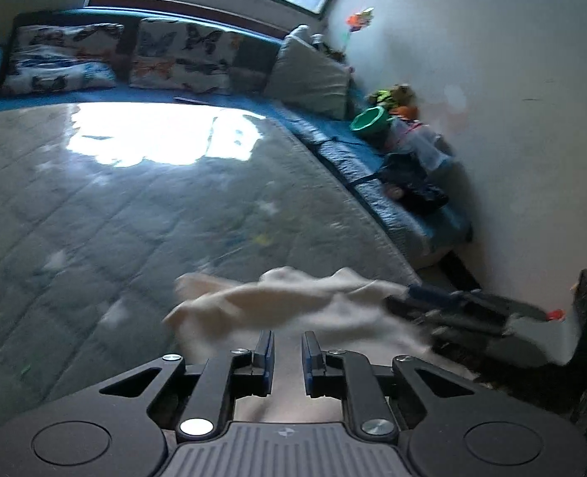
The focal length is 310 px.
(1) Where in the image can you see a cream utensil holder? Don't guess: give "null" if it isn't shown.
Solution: null
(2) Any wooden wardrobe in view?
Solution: no
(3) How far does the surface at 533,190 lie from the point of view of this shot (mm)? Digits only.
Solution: 1363
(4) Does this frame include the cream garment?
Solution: yes
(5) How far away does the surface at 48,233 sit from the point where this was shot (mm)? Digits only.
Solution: 206
